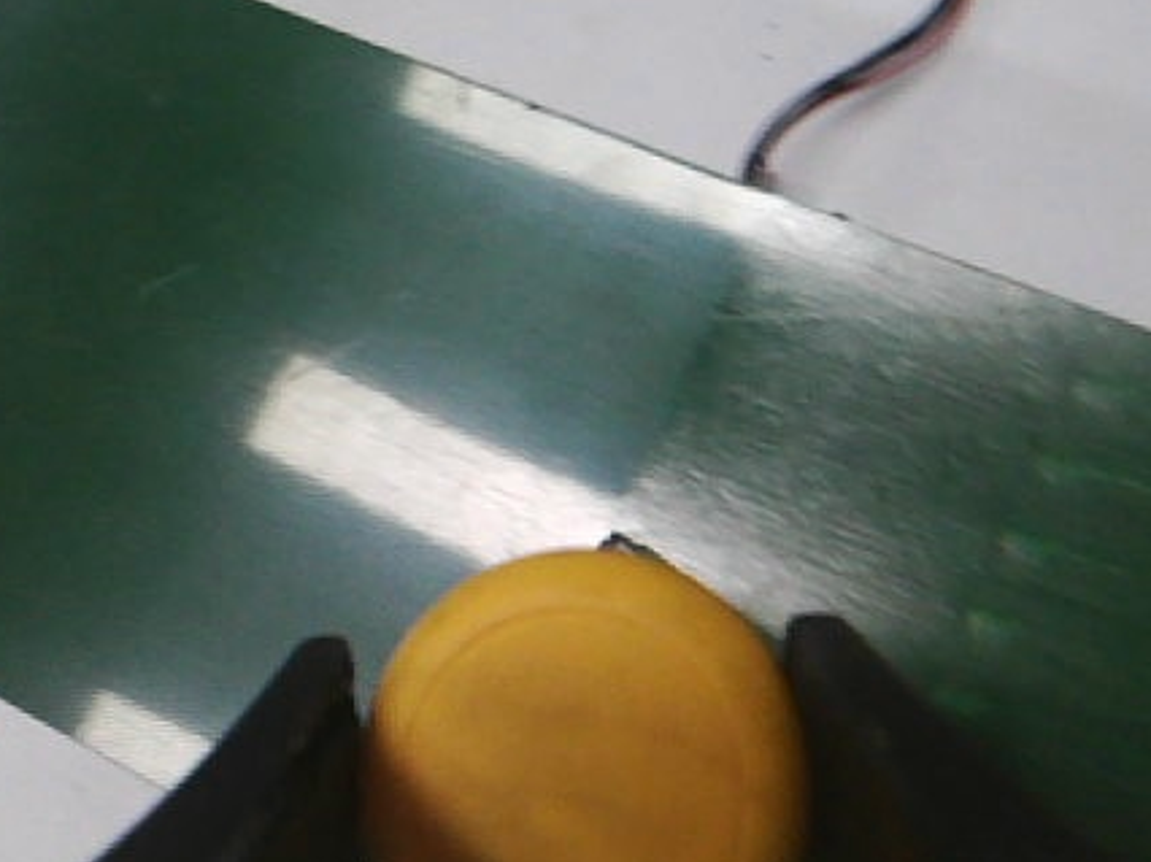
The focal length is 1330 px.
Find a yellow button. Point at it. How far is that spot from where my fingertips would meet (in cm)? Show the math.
Where the fingertips would meet: at (594, 736), depth ≈ 11.7 cm
Yellow button: at (587, 774), depth ≈ 10.0 cm
Ahead = object depth - fingertip depth = 10.0 - 11.7 = -1.7 cm
Right of the fingertips ≈ -0.1 cm
Down from the fingertips ≈ -0.2 cm
Straight-line distance = sqrt(ahead^2 + right^2 + down^2) = sqrt((-1.7)^2 + (-0.1)^2 + (-0.2)^2) = 1.7 cm
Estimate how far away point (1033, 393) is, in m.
0.234
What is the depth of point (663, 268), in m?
0.251
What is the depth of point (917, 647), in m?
0.229
